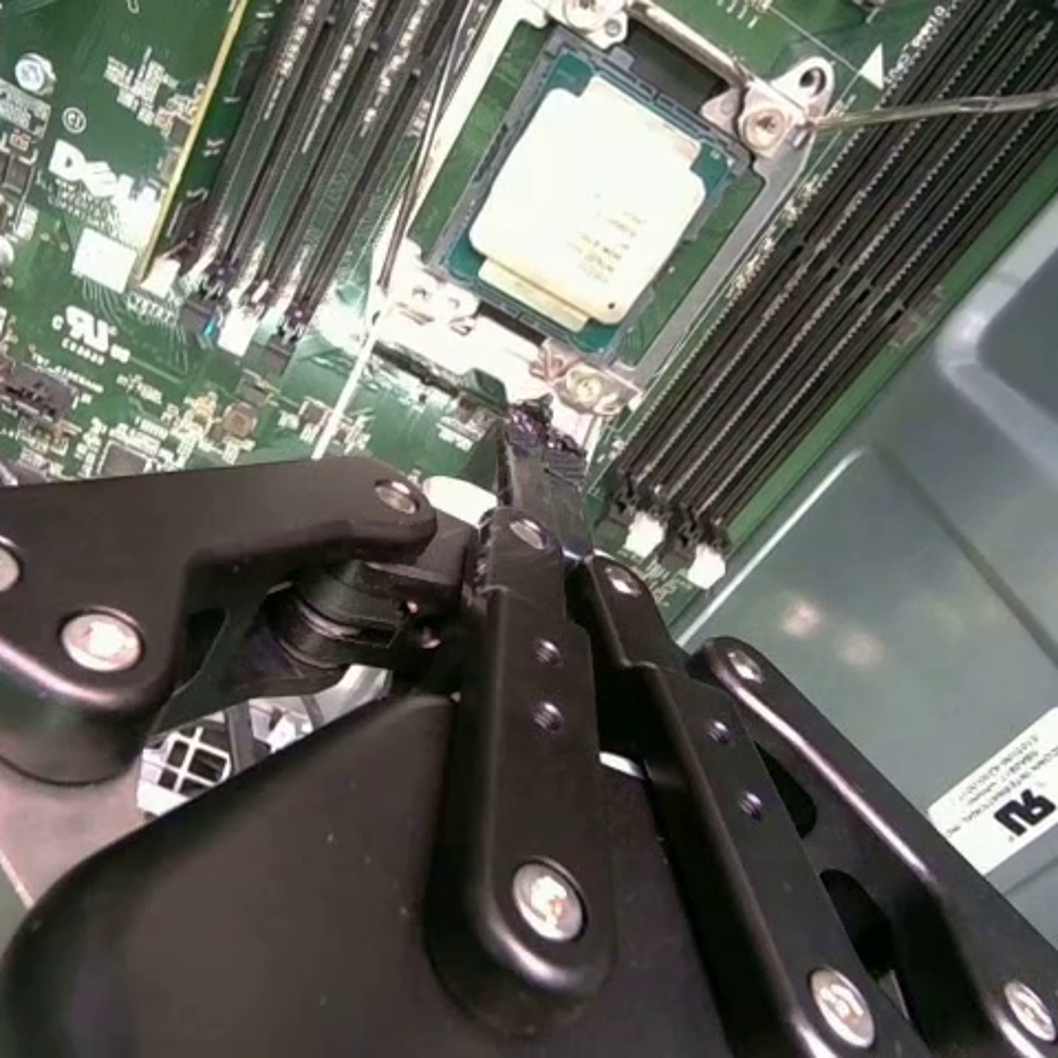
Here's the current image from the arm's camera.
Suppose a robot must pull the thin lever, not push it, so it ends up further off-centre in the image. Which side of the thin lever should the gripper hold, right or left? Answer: Right
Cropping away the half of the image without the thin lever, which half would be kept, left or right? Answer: Right
